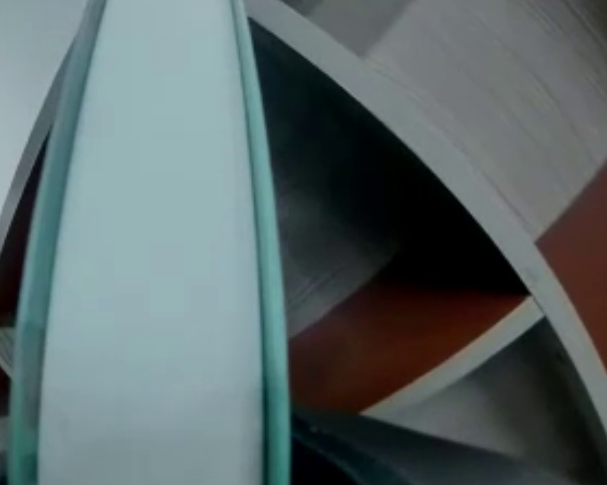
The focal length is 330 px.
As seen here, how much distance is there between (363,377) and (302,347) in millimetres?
91

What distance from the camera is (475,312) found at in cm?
14.5

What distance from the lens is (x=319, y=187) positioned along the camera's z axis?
0.815 ft

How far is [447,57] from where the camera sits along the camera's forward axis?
8.42 inches

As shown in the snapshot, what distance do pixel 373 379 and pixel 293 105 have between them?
0.606ft

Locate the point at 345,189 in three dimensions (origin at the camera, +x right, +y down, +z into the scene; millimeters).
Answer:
(31, -38, 246)

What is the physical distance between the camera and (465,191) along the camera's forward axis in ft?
0.379

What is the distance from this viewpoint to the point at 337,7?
0.691 ft

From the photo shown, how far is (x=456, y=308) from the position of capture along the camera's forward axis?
0.158m

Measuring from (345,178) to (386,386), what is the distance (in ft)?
0.476

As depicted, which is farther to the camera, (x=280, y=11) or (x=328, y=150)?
(x=328, y=150)

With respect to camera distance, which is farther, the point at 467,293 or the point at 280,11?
the point at 467,293

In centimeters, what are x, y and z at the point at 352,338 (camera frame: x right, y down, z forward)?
(3.2, 6.0, 21.2)

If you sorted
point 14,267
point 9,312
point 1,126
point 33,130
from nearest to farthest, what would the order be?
1. point 33,130
2. point 14,267
3. point 9,312
4. point 1,126

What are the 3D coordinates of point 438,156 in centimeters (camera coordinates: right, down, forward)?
(4.7, -2.8, 11.3)

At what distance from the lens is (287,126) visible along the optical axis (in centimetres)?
23.8

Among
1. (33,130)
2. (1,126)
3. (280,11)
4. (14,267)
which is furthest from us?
(1,126)

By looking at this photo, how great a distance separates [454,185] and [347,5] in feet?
0.567

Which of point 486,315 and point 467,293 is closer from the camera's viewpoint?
point 486,315

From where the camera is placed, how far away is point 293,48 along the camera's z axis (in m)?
0.109

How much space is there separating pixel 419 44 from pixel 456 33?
0.027m

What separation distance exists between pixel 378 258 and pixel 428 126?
15.6 centimetres

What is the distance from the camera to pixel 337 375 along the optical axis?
7.47 inches
